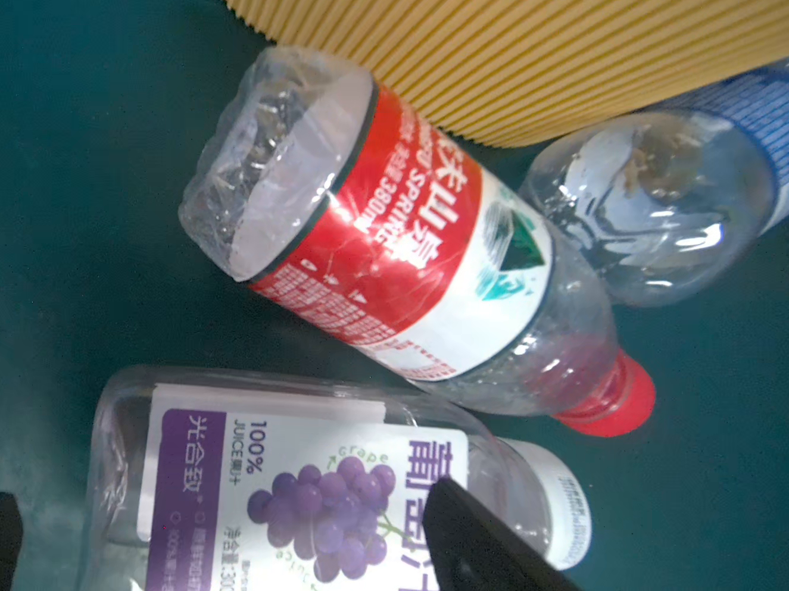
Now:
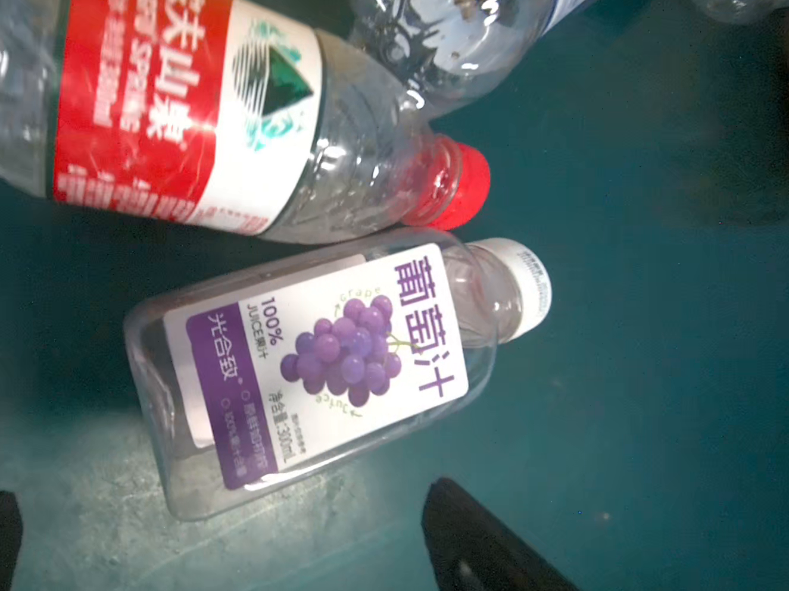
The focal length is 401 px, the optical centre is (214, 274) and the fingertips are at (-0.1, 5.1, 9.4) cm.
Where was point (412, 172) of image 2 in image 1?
[587, 372]
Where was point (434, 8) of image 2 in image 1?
[632, 217]
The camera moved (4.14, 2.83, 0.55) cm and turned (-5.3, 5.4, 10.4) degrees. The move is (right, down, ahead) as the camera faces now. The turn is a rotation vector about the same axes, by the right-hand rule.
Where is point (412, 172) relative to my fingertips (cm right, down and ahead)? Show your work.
Same point in image 1: (587, 372)
Lens distortion: small
Corrected for the turn = (587, 372) rotated by (5.3, -5.4, -10.4) degrees = (526, 268)
Disparity in x = 526 − 412 = 114 px
Pixels from centre = 526 − 214 = 312 px
Depth = (focal length × move right − pixels from centre × move ahead) / disparity = (401 × 4.14 − 312 × 0.55) / 114 = (1660.14 − 171.6) / 114 = 1488.54 / 114 = 13.1 cm
Right of the camera ≈ 6.5 cm
Down from the camera ≈ -3.1 cm
From the fingertips = (right, down, depth) − fingertips = (6.5, -3.1, 13.1) − (-0.1, 5.1, 9.4) = (6.6, -8.2, 3.7) cm
Between the fingers? no
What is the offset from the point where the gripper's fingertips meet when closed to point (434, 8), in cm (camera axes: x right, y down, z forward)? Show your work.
Same point in image 1: (632, 217)
Lens distortion: small
Corrected for the turn = (632, 217) rotated by (5.3, -5.4, -10.4) degrees = (550, 118)
Disparity in x = 550 − 434 = 116 px
Pixels from centre = 550 − 214 = 336 px
Depth = (focal length × move right − pixels from centre × move ahead) / disparity = (401 × 4.14 − 336 × 0.55) / 116 = (1660.14 − 184.8) / 116 = 1475.34 / 116 = 12.7 cm
Right of the camera ≈ 7.0 cm
Down from the camera ≈ -7.9 cm
From the fingertips = (right, down, depth) − fingertips = (7.0, -7.9, 12.7) − (-0.1, 5.1, 9.4) = (7.1, -13.0, 3.3) cm
Between the fingers? no
